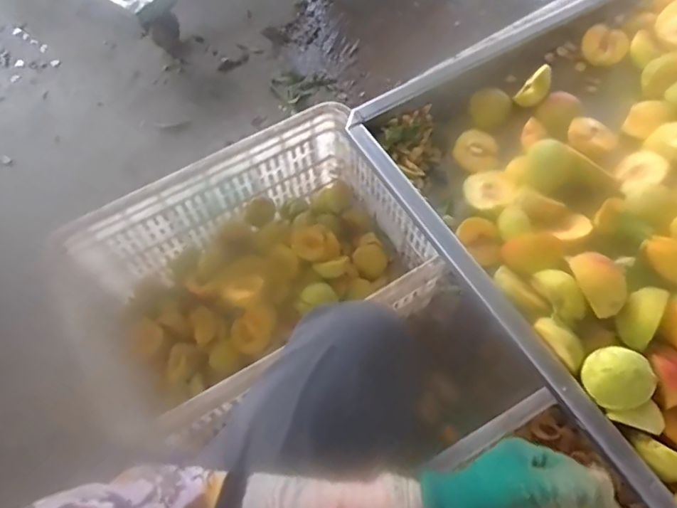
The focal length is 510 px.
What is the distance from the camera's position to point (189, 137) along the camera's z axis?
3.957 feet

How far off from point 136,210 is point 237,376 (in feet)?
1.12

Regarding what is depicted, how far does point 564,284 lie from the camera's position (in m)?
0.49

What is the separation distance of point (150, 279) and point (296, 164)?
35.2 cm

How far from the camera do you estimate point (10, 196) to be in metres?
1.20

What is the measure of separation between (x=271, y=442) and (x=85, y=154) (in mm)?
1024

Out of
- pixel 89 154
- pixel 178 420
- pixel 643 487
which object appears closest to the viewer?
pixel 643 487

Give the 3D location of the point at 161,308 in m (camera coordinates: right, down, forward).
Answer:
(-0.303, 0.093, 0.875)

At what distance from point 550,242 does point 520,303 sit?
8.0 centimetres

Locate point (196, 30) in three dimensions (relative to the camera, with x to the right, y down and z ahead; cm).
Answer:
(-36.9, -58.0, 133.1)

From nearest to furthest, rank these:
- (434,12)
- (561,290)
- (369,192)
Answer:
(561,290), (369,192), (434,12)

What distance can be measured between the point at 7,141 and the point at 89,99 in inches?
8.71

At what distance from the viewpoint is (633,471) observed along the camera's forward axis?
0.42m

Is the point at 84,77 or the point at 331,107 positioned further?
the point at 84,77

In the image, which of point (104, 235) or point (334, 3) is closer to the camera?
point (104, 235)

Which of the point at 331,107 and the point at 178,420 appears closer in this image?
the point at 178,420

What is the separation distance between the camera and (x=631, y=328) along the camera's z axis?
0.47 m

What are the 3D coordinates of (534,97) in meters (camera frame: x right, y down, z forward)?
(0.250, -0.200, 0.653)

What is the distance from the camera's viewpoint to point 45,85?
1.34 meters

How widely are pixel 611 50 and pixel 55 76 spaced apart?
1.31 m

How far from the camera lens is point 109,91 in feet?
4.37

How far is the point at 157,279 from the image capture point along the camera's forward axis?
979mm

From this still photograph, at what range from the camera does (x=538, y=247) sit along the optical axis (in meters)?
0.54
